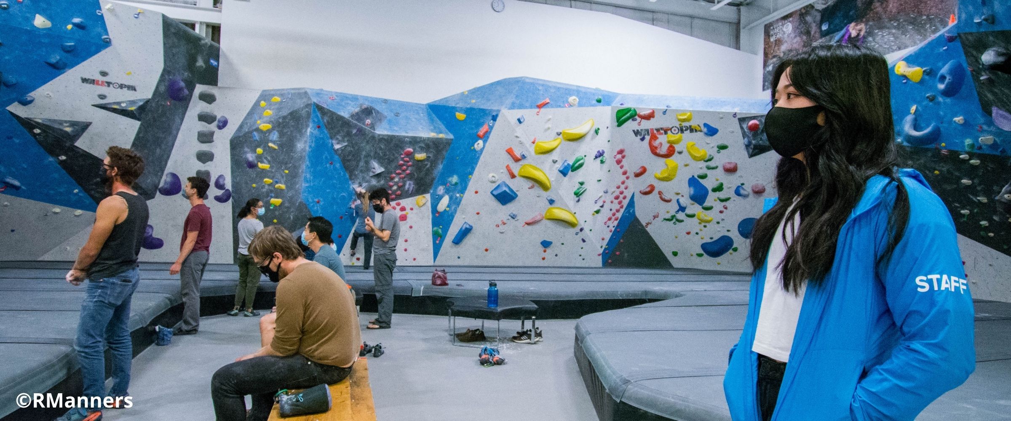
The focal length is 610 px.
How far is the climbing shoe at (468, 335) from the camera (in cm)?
534.0
